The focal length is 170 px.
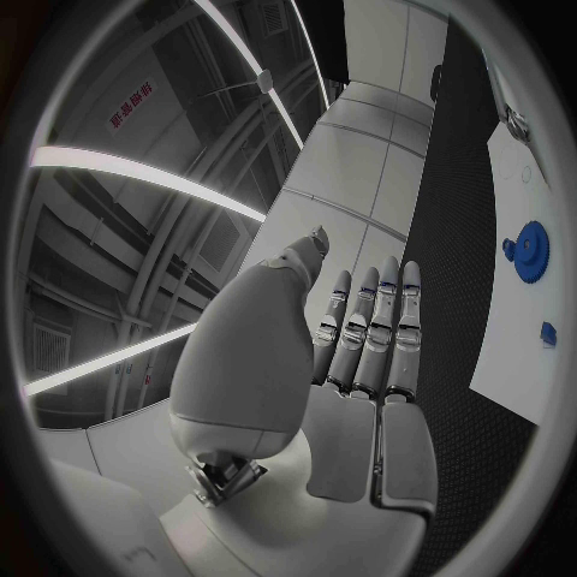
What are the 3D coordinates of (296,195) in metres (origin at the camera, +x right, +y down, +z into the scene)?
(0.049, -0.691, 1.362)

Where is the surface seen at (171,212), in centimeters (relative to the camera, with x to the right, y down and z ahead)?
(-140.6, -75.5, 154.4)

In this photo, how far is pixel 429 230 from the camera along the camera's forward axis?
35.3 centimetres

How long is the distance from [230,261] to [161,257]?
154.1 centimetres

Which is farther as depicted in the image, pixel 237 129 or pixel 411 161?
pixel 237 129

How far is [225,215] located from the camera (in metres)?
2.602

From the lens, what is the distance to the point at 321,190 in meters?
1.292

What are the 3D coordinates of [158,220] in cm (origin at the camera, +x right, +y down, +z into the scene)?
(-170.3, -73.7, 162.4)

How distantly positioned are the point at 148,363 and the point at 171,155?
230.1 centimetres

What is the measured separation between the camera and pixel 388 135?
115.7cm

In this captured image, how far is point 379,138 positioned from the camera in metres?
1.188

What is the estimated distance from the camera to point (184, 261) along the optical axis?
224.3 cm

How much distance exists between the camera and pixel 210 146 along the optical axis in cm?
193.1

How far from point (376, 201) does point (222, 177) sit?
2.277m

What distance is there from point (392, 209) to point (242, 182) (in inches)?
97.24

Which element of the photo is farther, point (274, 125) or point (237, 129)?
point (274, 125)

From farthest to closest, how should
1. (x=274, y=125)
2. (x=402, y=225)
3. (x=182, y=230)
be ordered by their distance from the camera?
1. (x=274, y=125)
2. (x=182, y=230)
3. (x=402, y=225)

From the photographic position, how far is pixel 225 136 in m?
1.779

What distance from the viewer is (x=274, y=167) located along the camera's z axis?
306.7cm

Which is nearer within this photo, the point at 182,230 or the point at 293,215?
the point at 293,215

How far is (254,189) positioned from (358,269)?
2649 millimetres

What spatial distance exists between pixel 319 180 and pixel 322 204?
0.219 m

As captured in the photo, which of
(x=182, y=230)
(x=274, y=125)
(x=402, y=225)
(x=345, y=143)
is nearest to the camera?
(x=402, y=225)
